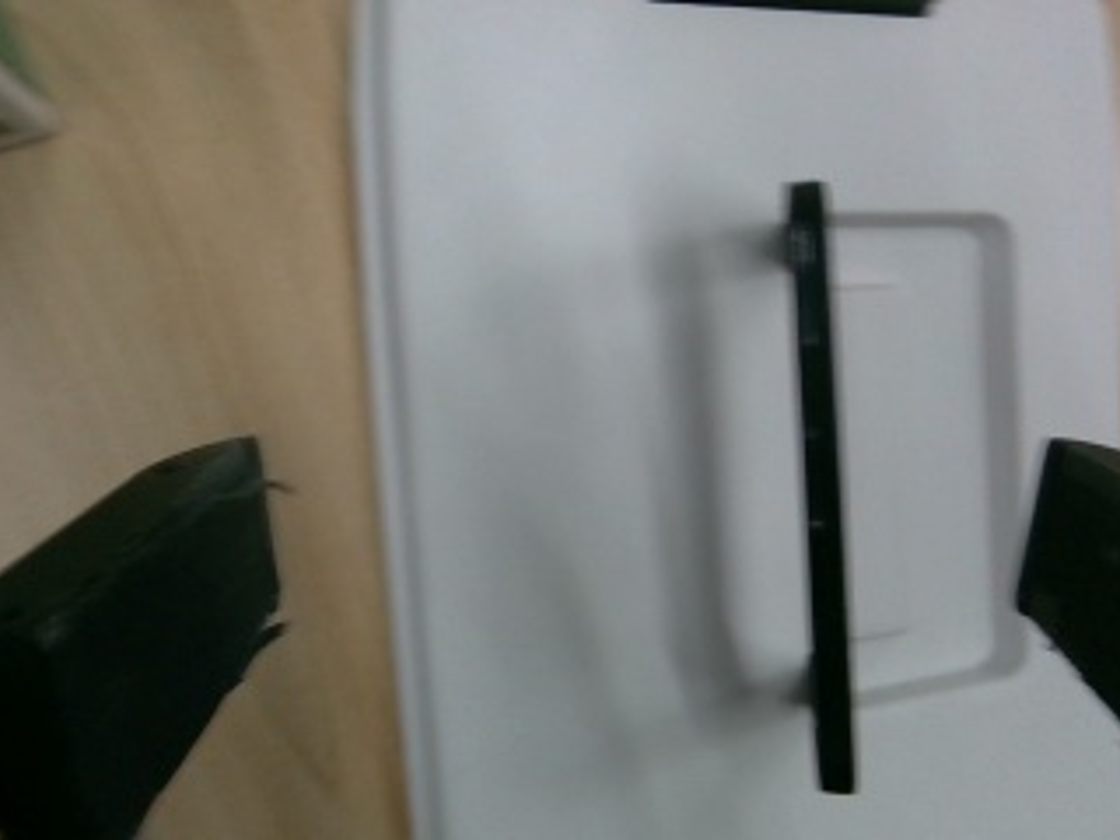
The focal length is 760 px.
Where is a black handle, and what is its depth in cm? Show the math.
Pixel: (810, 260)
Edge pixels: (804, 183), (837, 791)
Size in the image = sqrt((837 - 804)^2 + (791 - 183)^2) = 609 px
Physical size ≈ 10.0 cm
Distance = focal length * physical size / size in the image = 760 * 10.0 / 609 = 12.5 cm
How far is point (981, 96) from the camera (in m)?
0.173
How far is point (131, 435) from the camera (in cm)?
15.8
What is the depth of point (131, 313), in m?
0.157
